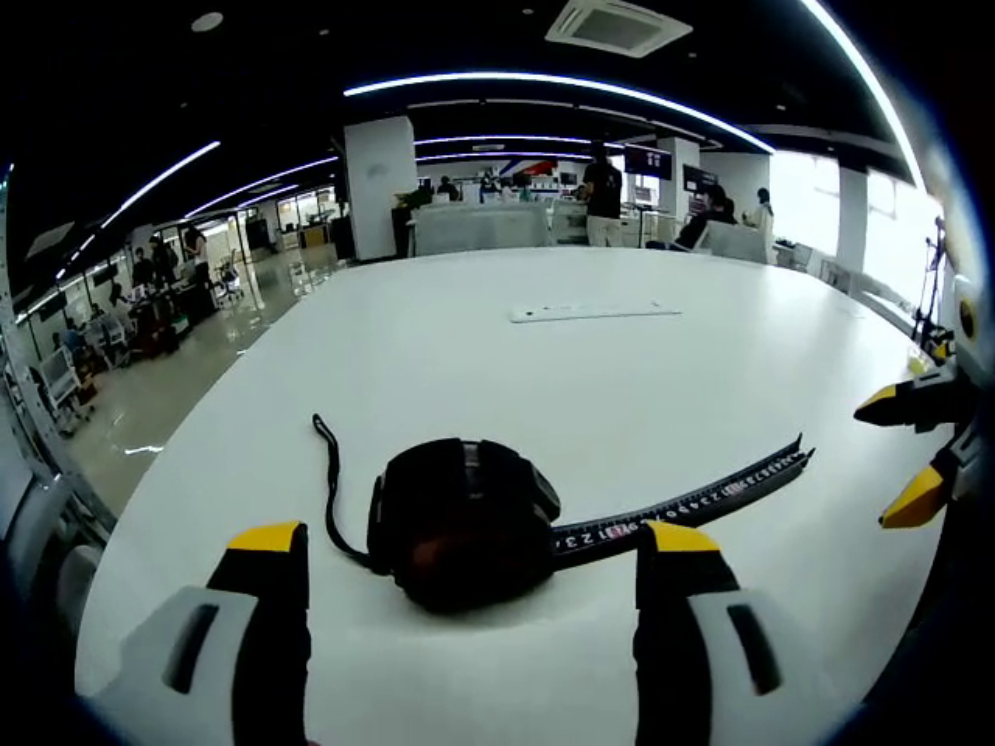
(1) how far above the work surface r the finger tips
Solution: 68 millimeters
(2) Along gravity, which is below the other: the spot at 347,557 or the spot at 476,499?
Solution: The spot at 347,557
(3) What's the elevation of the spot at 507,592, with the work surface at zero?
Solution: 0 millimeters
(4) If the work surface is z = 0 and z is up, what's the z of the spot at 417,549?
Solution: 60 millimeters
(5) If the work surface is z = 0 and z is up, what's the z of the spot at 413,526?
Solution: 72 millimeters
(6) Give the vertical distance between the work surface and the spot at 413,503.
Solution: 77 millimeters
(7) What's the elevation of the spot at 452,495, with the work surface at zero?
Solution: 83 millimeters
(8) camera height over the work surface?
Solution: 179 millimeters
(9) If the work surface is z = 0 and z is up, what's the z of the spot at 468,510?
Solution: 78 millimeters
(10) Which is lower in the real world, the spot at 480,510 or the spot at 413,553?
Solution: The spot at 413,553
